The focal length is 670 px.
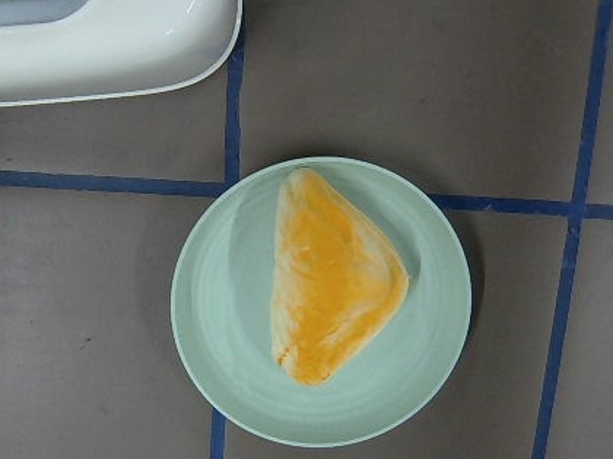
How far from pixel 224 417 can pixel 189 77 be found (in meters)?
0.24

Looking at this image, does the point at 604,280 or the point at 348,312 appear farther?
the point at 604,280

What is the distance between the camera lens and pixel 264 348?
1.527 ft

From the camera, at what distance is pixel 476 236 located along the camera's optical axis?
0.47 meters

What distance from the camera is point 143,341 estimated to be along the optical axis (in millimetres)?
463

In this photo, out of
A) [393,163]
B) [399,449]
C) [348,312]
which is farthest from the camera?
[399,449]

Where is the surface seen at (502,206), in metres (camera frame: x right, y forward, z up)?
(0.134, 0.468, 0.016)

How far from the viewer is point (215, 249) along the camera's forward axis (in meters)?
0.45

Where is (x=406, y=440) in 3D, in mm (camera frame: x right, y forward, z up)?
(73, 490, -154)

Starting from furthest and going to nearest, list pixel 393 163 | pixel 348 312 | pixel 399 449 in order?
pixel 399 449 → pixel 393 163 → pixel 348 312

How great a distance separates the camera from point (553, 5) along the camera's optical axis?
17.67 inches

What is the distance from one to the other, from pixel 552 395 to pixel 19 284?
385mm

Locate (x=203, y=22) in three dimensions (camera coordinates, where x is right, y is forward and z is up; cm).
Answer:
(-4.4, 28.8, 8.8)

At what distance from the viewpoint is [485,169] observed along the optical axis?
18.22 inches

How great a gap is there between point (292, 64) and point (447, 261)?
165 mm

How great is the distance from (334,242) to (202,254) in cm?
9.0

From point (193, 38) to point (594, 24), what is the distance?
11.44 inches

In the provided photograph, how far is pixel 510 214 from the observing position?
1.540ft

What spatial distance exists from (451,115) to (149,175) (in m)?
0.20

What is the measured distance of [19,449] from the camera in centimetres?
46.9

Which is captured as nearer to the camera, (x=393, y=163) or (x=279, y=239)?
(x=279, y=239)

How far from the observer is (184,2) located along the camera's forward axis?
0.916 feet

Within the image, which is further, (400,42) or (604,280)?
(604,280)
